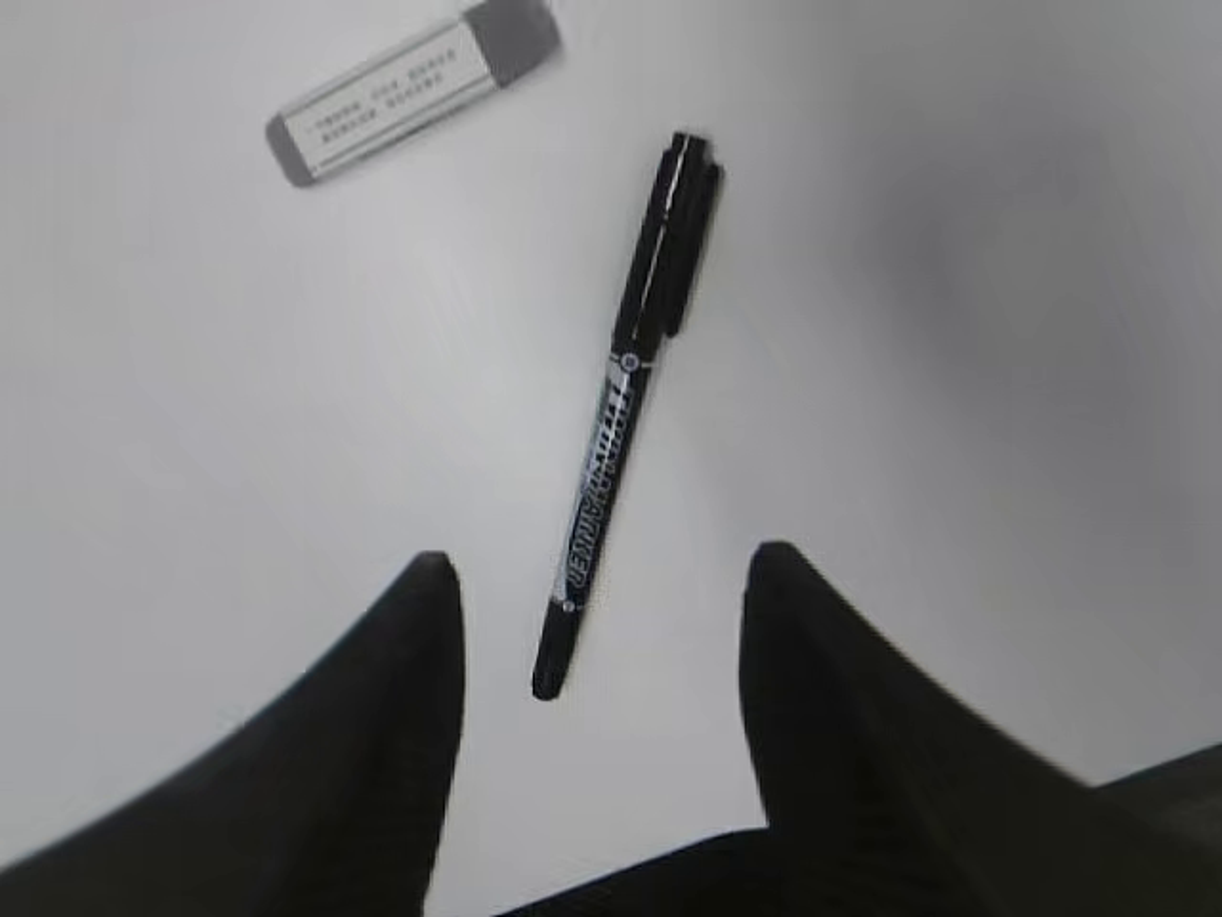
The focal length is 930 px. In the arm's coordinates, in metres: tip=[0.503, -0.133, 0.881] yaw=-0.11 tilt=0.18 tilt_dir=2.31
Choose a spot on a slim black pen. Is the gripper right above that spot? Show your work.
Slim black pen: at (615, 409)
Going straight down, the gripper lands at: (655, 397)
Gap right in the image ≈ -0.009 m
Gap up in the image ≈ -0.001 m
Image right, in the arm's axes = (cos(yaw), sin(yaw)) = (cos(-0.11), sin(-0.11)) = (0.994, -0.110)
Image up, in the arm's axes = (-sin(yaw), cos(yaw)) = (0.110, 0.994)
Move = gap right × image right + gap up × image up = -0.009 × (0.994, -0.110) + (-0.001) × (0.110, 0.994) = (-0.009, 0.000) m
Goal = tip + move = (0.503, -0.133) + (-0.009, 0.000) = (0.494, -0.133) m
Length of the move = √((-0.009)² + 0.000²) = 0.009 m
Lined up (within 0.02 m)? 0.009 < 0.02, so yes
